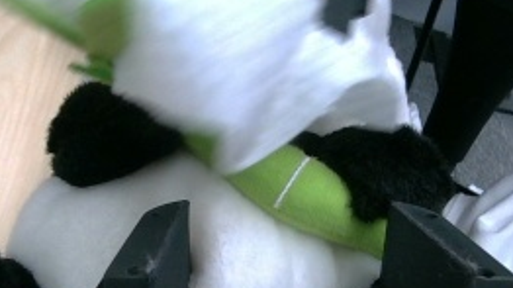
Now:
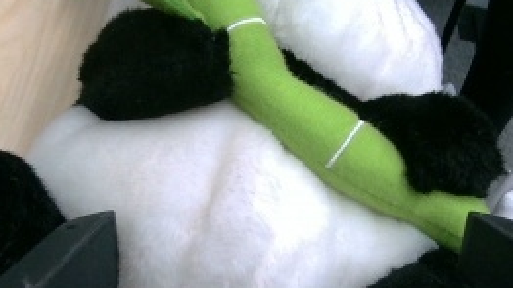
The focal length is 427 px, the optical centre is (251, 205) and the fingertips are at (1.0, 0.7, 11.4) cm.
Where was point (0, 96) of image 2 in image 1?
out of view
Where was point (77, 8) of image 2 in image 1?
[64, 48]
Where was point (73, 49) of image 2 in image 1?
[61, 90]
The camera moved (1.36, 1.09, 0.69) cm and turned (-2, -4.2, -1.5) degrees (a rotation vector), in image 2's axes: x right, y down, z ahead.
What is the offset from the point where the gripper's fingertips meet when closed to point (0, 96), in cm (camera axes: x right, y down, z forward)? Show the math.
In image 1: out of view, so can't triangulate
Depth ≈ 22.5 cm
Right of the camera = (x - centre x) · depth / focal length = (0 - 251) · 22.5 / 427 = -13.2 cm
Down from the camera = (y - centre y) · depth / focal length = (96 - 205) · 22.5 / 427 = -5.7 cm
From the fingertips = (right, down, depth) - fingertips = (-13.2, -5.7, 22.5) - (1.0, 0.7, 11.4) = (-14.2, -6.4, 11.1) cm
Between the fingers? no
